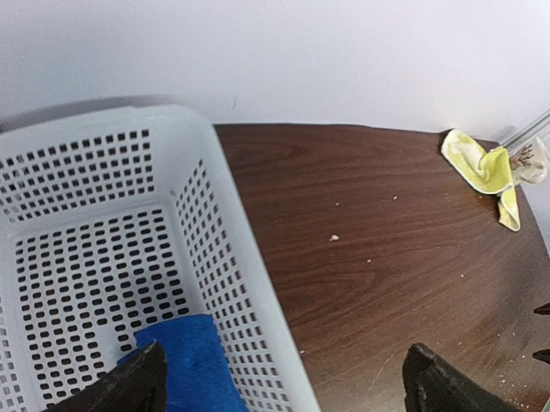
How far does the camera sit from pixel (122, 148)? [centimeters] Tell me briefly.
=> I'd estimate 21.7cm.
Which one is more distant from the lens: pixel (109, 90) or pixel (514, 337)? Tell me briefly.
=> Pixel (514, 337) sits farther back.
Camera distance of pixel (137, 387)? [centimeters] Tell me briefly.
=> Somewhere near 7.1cm.
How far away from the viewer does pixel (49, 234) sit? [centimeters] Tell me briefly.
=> About 22.5cm from the camera.
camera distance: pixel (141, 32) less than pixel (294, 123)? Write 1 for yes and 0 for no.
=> 1
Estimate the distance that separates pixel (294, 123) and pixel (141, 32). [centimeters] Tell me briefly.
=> They're about 24.9cm apart.
